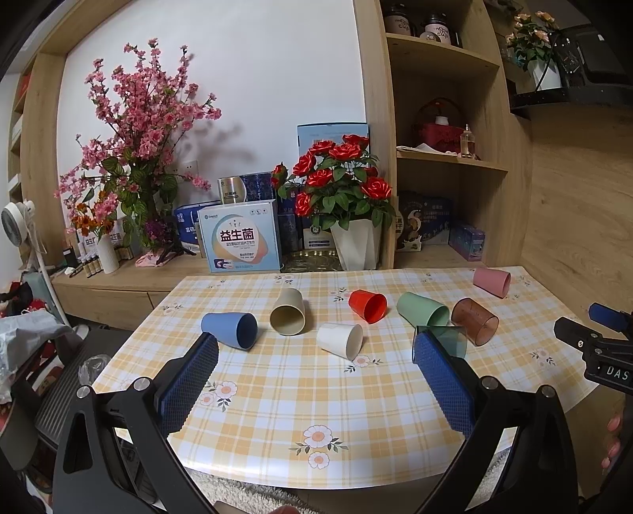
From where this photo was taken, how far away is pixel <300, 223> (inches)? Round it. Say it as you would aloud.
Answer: Thirty-seven inches
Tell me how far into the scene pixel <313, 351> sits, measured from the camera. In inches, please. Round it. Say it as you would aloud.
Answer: Seventeen inches
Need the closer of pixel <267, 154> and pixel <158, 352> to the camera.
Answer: Pixel <158, 352>
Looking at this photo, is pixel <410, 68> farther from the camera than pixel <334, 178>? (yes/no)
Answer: Yes
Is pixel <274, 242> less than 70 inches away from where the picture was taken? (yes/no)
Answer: Yes
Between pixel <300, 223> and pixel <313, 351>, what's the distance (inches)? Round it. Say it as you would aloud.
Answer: Twenty-four inches
